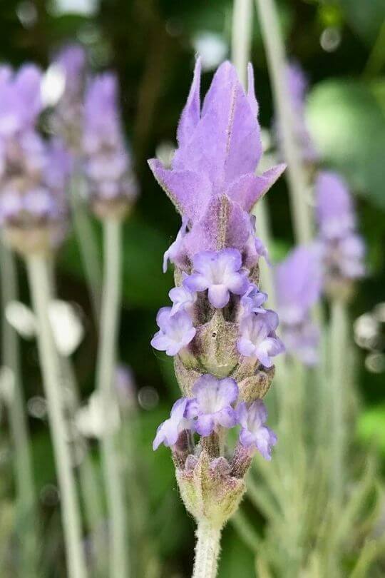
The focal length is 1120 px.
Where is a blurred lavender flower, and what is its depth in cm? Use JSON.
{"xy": [107, 148], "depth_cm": 24.8}
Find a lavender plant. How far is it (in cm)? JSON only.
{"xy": [217, 305], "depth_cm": 12.8}
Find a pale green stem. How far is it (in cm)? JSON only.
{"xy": [110, 399], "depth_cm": 24.3}
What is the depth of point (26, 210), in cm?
21.6
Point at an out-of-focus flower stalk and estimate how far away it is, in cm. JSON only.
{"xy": [339, 393], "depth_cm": 21.8}
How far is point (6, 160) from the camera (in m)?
0.213
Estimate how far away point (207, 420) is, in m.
0.126
